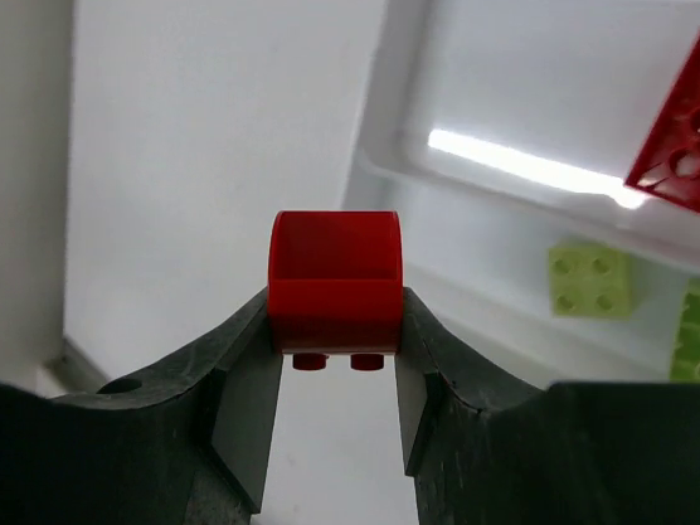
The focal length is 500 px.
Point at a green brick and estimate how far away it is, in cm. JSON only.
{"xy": [589, 275], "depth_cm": 21.3}
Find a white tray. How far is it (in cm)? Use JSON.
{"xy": [525, 73], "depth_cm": 23.8}
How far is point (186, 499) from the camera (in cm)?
6.7
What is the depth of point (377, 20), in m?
0.290
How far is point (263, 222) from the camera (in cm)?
36.7
